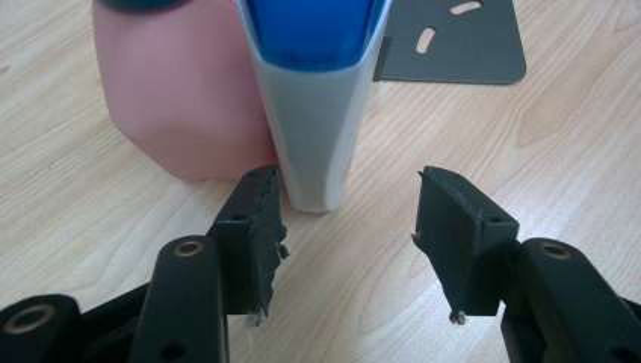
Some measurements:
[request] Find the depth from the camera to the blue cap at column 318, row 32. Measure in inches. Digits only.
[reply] 2.3
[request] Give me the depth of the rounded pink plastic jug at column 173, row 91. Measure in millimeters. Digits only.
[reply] 111
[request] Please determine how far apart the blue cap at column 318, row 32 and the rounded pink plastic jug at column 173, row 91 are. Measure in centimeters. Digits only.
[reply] 7.3
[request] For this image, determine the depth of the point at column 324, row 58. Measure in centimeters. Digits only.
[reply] 6.2
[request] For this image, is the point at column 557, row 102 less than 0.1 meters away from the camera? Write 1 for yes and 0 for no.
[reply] 0
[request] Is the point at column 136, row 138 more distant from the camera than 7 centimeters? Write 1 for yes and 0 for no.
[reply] 1
